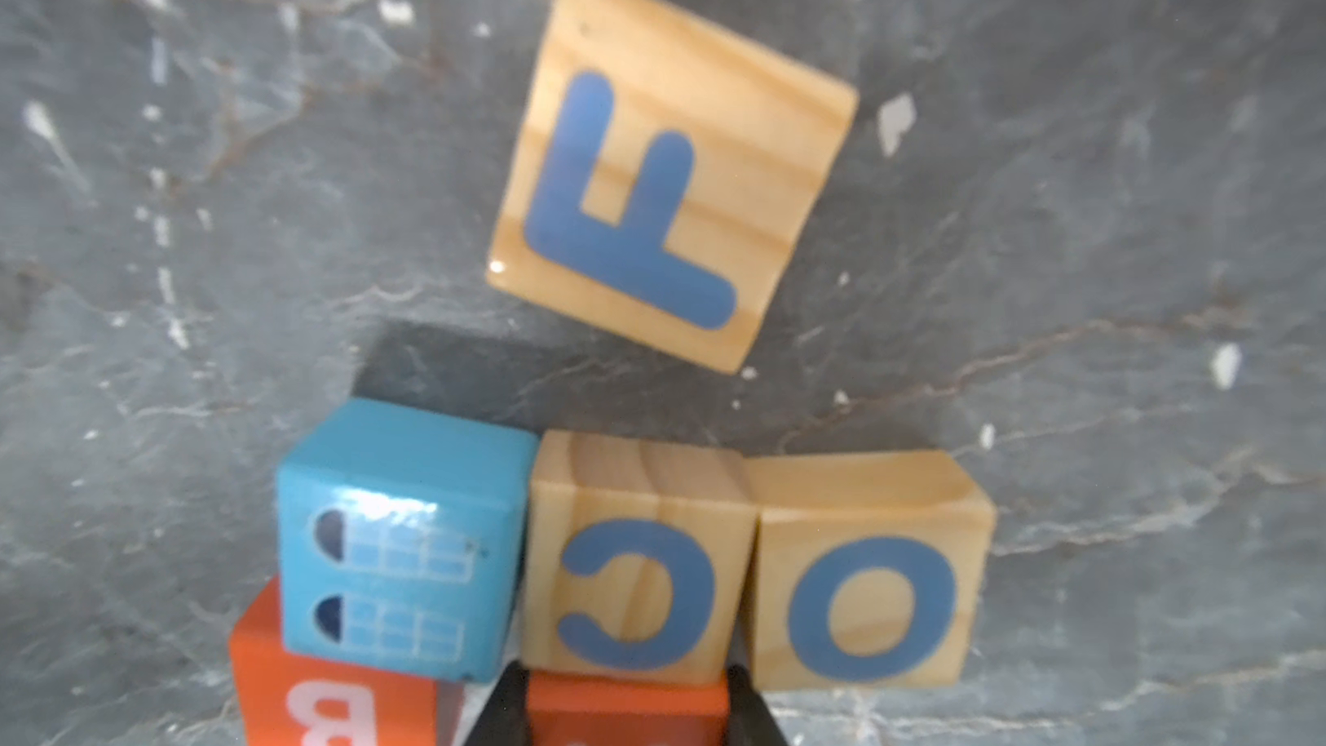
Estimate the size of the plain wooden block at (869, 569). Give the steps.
Actual size ≈ 3.1 cm
Opposite edges: (749, 573), (982, 567)
Apparent size = √((982 - 749)² + (573 - 567)²) = 233 px
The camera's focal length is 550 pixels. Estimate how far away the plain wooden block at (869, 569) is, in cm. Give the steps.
Distance from the camera = focal length · actual size / apparent size = 550 · 3.1 / 233 = 7.3 cm
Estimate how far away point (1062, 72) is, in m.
0.06
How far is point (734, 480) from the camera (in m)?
0.08
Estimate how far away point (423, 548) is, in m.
0.07
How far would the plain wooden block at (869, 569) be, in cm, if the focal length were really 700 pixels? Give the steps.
Distance from the camera = focal length · actual size / apparent size = 700 · 3.1 / 233 = 9.3 cm
